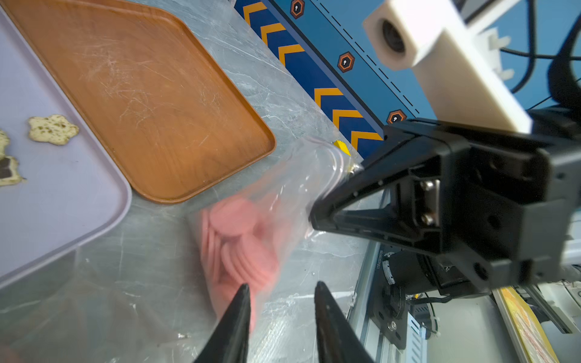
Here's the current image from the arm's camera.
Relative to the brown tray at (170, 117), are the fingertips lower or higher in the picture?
lower
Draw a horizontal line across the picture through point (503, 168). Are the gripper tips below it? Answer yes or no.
yes
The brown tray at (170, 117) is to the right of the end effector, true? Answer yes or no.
no
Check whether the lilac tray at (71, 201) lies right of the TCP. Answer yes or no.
no
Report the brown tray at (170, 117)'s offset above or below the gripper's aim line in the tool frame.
up by 3.4cm
